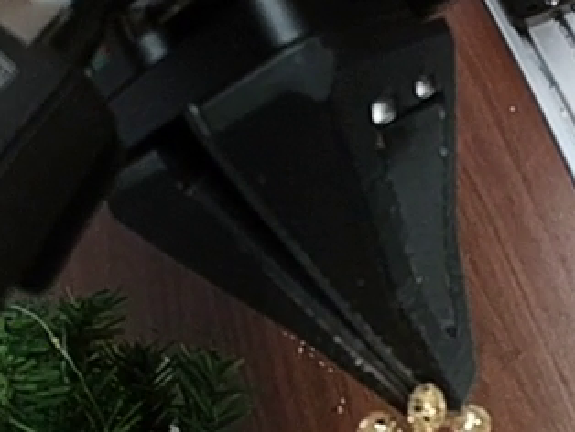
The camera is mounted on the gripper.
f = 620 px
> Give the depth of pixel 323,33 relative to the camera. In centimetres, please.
around 8.0 cm
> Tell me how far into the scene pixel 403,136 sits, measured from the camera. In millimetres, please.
around 122 mm
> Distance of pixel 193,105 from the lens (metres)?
around 0.087 m
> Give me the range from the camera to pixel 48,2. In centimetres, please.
around 8.8 cm
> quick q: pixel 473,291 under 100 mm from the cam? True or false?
false
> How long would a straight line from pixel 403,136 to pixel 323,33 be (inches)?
around 1.8 in
